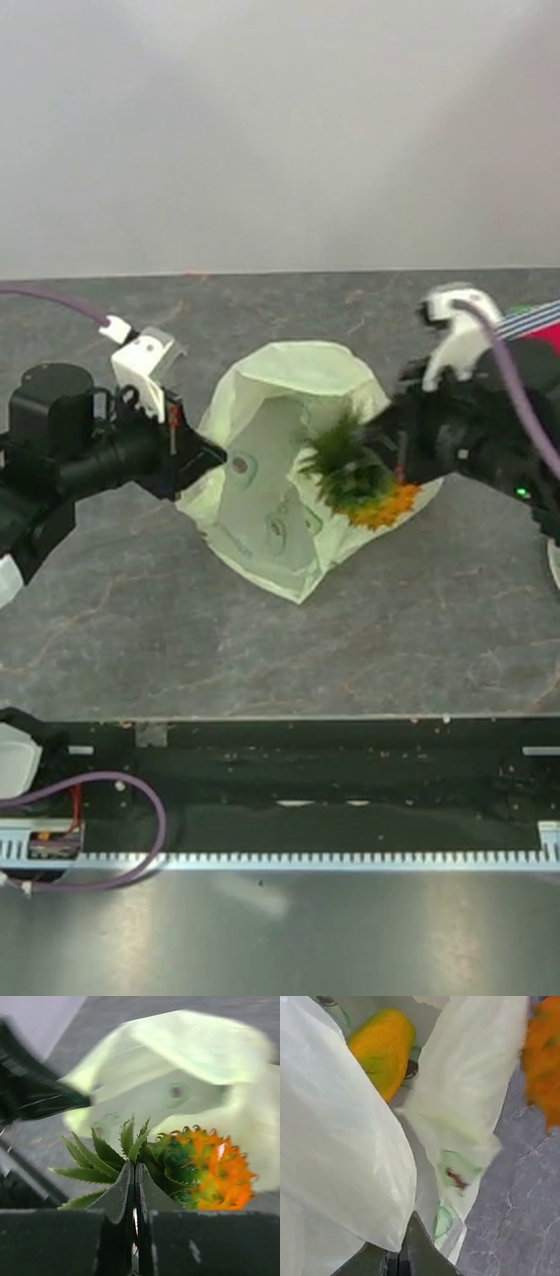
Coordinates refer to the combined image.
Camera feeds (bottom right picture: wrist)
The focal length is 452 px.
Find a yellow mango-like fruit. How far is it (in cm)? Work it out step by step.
Location: (385, 1048)
Endpoints: (369, 1019), (406, 1073)
Size in the image = √((406 − 369)² + (1073 − 1019)²) = 65 px
Real size ≈ 5.4 cm
Depth = focal length × real size ÷ size in the image = 452 × 5.4 ÷ 65 = 37.6 cm
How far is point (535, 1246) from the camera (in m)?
0.442
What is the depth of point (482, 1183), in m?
0.442
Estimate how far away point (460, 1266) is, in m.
0.411
